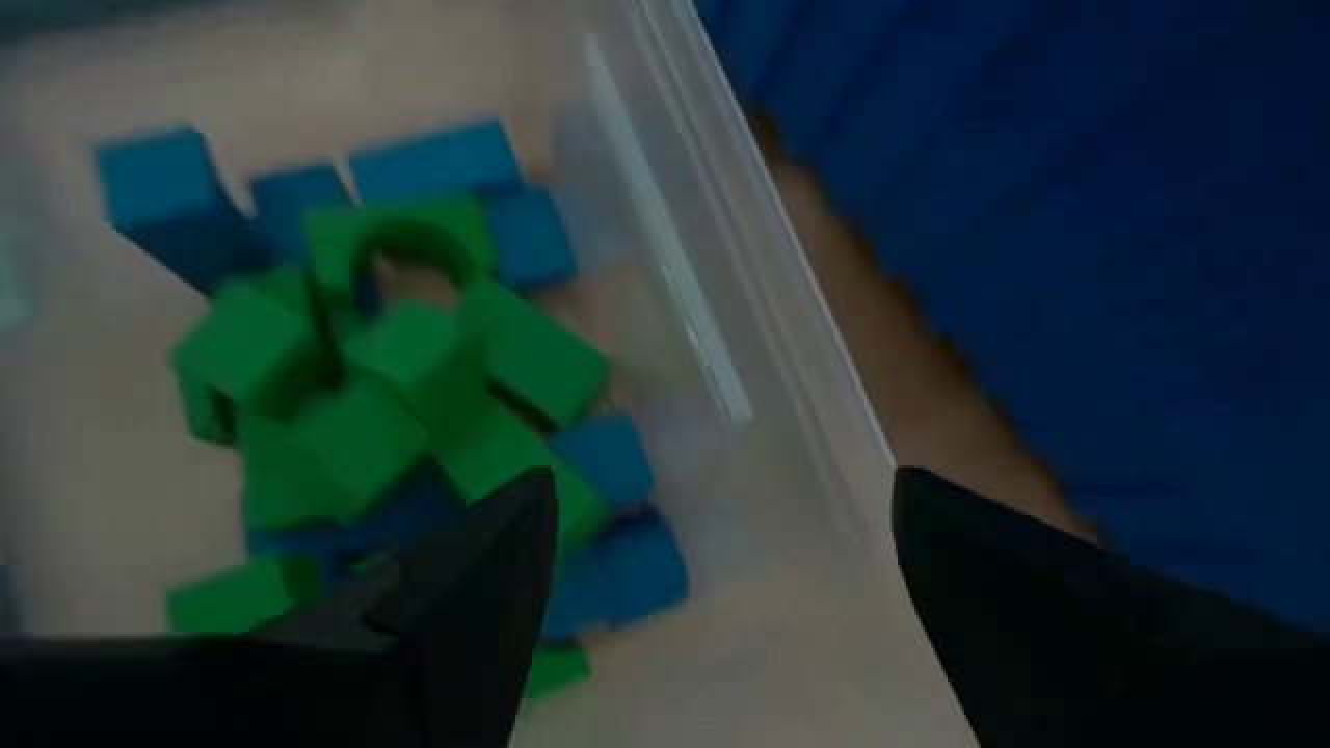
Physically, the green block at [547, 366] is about 5.8 centimeters in length.
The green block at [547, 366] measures 3.0 centimeters across.
